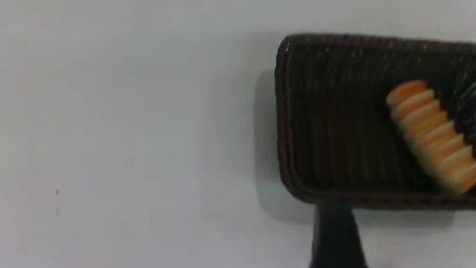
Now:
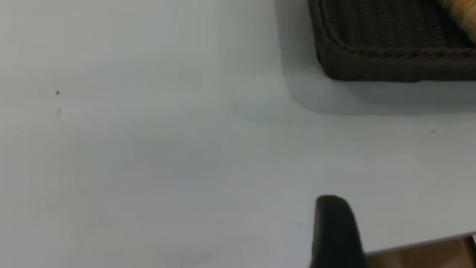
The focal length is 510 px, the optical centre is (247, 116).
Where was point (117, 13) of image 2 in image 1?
[112, 115]
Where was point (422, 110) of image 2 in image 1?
[372, 223]
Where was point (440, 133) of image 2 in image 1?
[384, 246]
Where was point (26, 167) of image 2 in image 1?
[25, 266]
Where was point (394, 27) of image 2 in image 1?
[355, 144]
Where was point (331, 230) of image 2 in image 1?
on the gripper
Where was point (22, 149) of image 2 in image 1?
[22, 249]
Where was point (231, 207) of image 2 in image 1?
out of view
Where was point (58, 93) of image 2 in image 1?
[56, 194]
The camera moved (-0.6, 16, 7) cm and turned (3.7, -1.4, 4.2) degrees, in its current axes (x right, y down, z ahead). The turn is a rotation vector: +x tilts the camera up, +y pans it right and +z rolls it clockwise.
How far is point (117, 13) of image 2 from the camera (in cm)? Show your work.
Same point in image 1: (112, 115)
Lens distortion: small
Without the rotation = (112, 115) rotated by (-3.7, 1.4, -4.2) degrees = (126, 157)
Parallax in y = 157 - 13 = 144 px
Pixels from centre = 157 - 116 = 41 px
Depth = (focal length * move down - pixels from centre * move ahead) / parallax = (510 * 16 - 41 * 7) / 144 = (8160 - 287) / 144 = 7873 / 144 = 54.7 cm
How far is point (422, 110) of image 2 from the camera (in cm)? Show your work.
Same point in image 1: (372, 223)
Lens distortion: small
Without the rotation = (372, 223) rotated by (-3.7, 1.4, -4.2) degrees = (396, 249)
Parallax in y = 249 - 110 = 139 px
Pixels from centre = 249 - 116 = 133 px
Depth = (focal length * move down - pixels from centre * move ahead) / parallax = (510 * 16 - 133 * 7) / 139 = (8160 - 931) / 139 = 7229 / 139 = 52.0 cm
